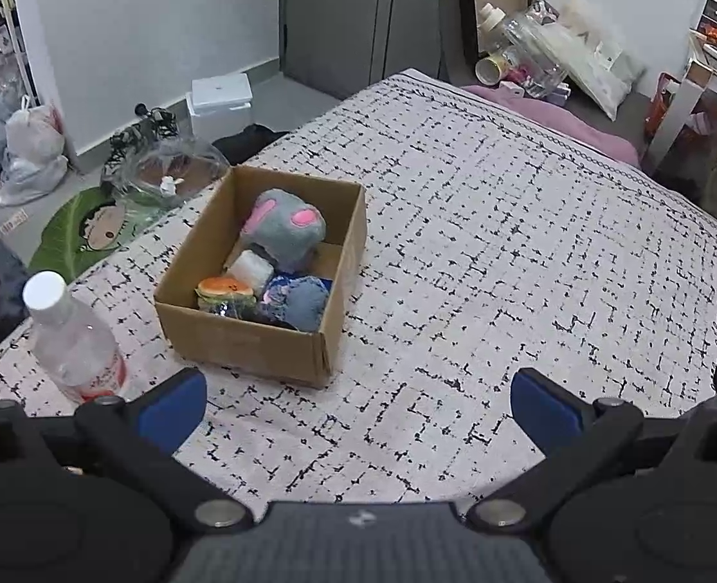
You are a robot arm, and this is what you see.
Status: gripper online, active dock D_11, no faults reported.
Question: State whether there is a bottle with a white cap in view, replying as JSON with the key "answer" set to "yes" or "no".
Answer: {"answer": "yes"}

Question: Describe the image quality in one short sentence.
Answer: The scene is evenly lit and fairly clear, though fine details look a little soft.

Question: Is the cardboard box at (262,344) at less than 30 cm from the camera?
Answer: no

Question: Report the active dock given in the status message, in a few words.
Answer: Dock D_11

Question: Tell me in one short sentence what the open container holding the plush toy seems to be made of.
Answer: It seems to be made of brown cardboard.

